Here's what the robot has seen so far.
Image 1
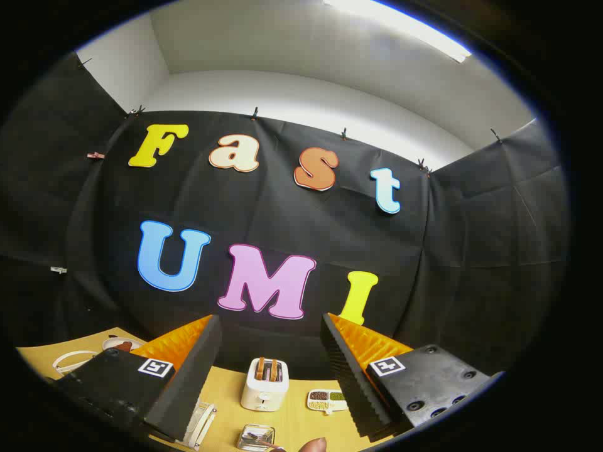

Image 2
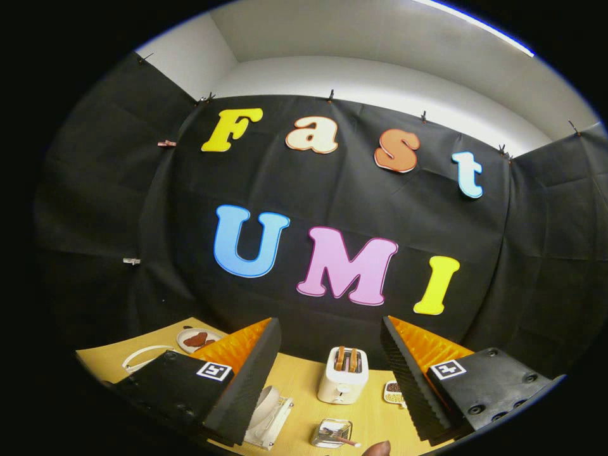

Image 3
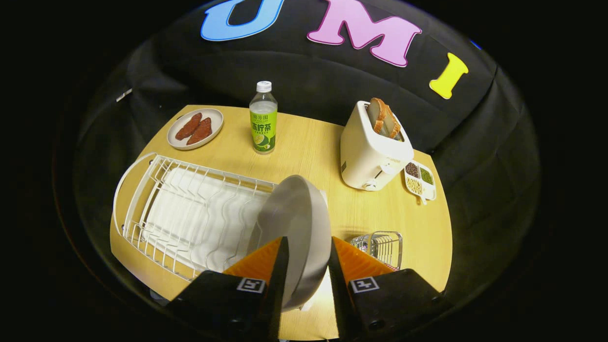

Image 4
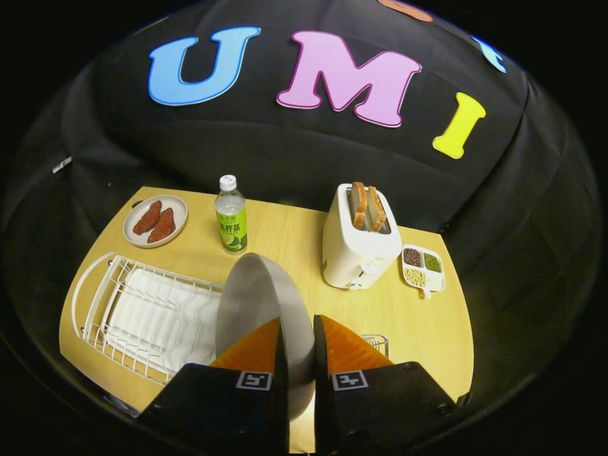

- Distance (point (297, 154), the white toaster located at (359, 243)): 0.37 metres
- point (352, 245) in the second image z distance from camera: 0.77 metres
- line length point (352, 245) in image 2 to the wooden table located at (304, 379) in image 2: 0.60 metres
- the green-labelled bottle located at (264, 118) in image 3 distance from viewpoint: 0.30 metres
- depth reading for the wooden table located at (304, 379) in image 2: 0.52 metres
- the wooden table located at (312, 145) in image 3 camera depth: 0.45 metres
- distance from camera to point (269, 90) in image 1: 1.12 metres
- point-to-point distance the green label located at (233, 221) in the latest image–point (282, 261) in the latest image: 0.16 metres
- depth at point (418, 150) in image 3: 0.73 metres
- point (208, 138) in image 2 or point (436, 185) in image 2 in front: Point (436, 185) in image 2
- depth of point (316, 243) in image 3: 0.10 metres
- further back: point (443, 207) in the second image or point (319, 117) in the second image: Point (319, 117) in the second image
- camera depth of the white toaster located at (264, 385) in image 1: 0.38 metres
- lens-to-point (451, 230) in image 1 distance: 0.92 metres
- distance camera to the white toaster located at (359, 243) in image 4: 0.33 metres
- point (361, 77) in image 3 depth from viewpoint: 0.43 metres
